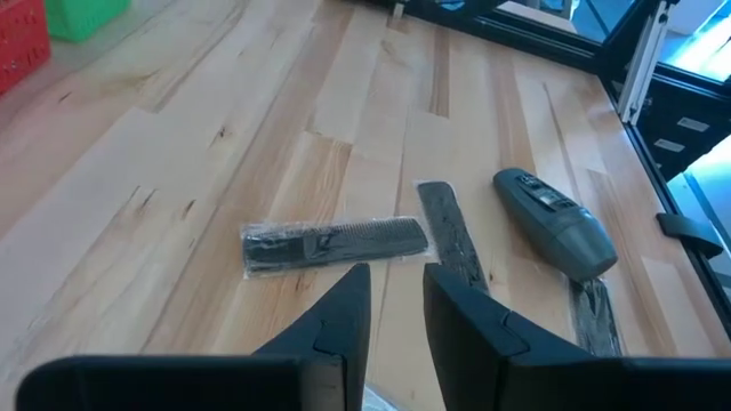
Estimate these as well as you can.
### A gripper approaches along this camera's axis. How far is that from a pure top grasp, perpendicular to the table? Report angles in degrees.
around 41 deg

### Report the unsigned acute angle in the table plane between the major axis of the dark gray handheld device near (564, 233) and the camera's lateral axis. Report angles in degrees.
around 66 deg

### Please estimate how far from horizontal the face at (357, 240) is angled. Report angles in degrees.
around 0 deg

